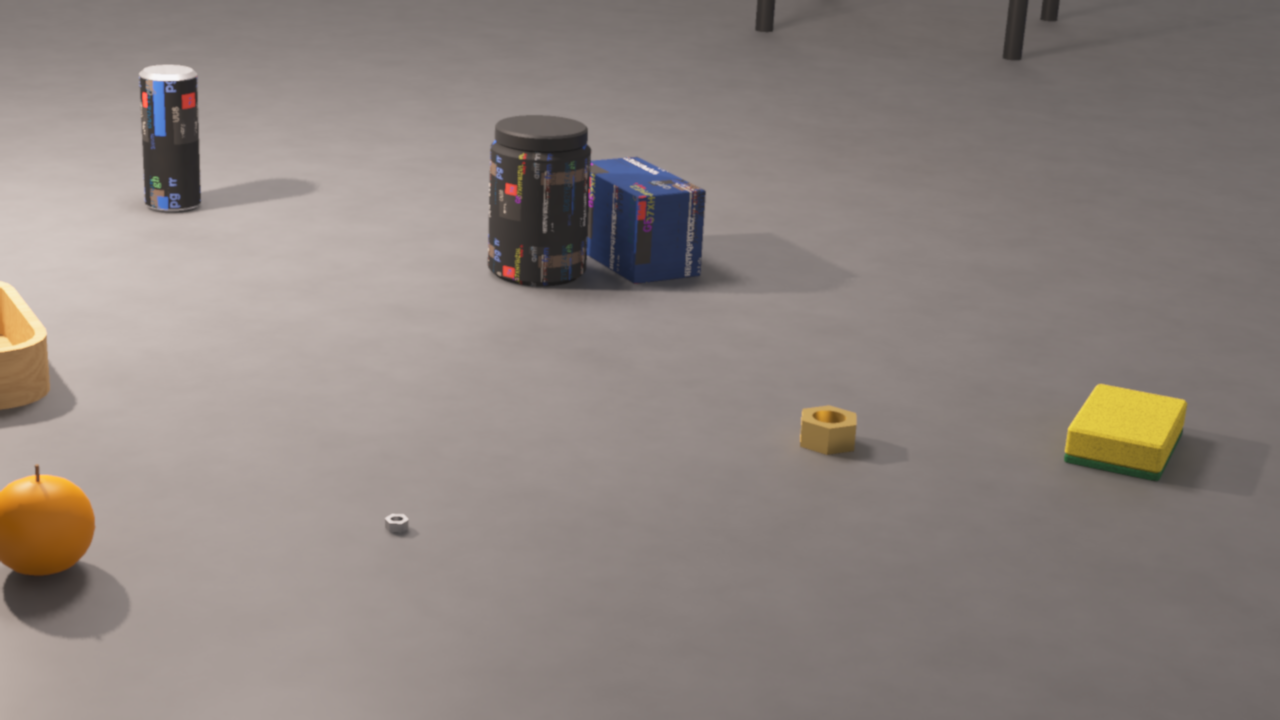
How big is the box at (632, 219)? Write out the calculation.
True span: about 11.0 cm
Edges: (588, 218), (703, 223)
Span in the image = sqrt((703 - 588)^2 + (223 - 218)^2) = 115 px
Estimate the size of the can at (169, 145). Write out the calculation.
True span: about 13.9 cm
Edges: (167, 65), (172, 212)
Span in the image = sqrt((172 - 167)^2 + (212 - 65)^2) = 147 px
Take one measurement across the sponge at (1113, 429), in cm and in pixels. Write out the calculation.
True span: about 7.4 cm
Edges: (1073, 421), (1177, 442)
Span in the image = sqrt((1177 - 1073)^2 + (442 - 421)^2) = 106 px
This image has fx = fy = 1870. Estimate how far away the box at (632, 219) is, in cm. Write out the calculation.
Depth = focal length * true span / span in the image = 1870 * 11.0 / 115 = 178.9 cm
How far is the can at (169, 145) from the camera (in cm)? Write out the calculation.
Depth = focal length * true span / span in the image = 1870 * 13.9 / 147 = 176.8 cm
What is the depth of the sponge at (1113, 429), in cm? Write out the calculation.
Depth = focal length * true span / span in the image = 1870 * 7.4 / 106 = 130.5 cm
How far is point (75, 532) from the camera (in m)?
1.073
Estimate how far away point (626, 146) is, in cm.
213.5
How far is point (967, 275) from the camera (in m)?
1.735
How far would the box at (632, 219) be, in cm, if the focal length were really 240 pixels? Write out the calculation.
Depth = focal length * true span / span in the image = 240 * 11.0 / 115 = 23.0 cm
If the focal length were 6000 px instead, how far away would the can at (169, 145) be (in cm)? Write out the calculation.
Depth = focal length * true span / span in the image = 6000 * 13.9 / 147 = 567.3 cm
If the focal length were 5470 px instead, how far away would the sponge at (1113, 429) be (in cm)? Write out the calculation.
Depth = focal length * true span / span in the image = 5470 * 7.4 / 106 = 381.9 cm
